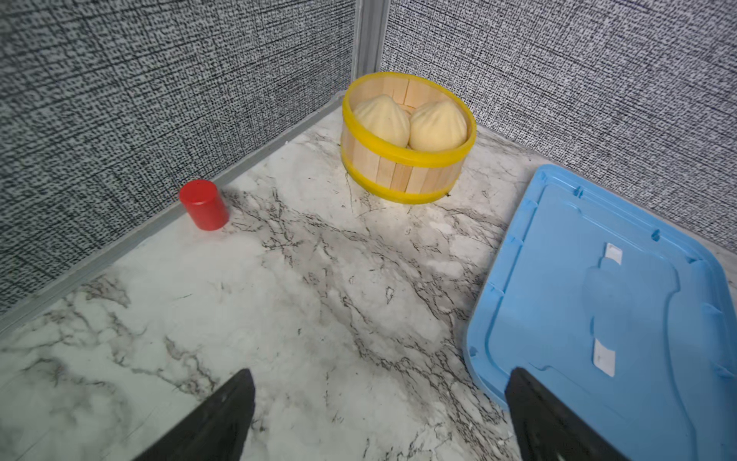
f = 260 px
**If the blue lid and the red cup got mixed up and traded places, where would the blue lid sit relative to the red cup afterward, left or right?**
left

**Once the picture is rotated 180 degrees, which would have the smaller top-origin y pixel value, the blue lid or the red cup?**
the blue lid

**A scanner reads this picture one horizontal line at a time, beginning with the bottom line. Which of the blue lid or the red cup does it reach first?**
the blue lid

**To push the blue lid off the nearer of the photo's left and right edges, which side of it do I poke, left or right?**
left

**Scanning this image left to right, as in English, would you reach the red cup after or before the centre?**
before

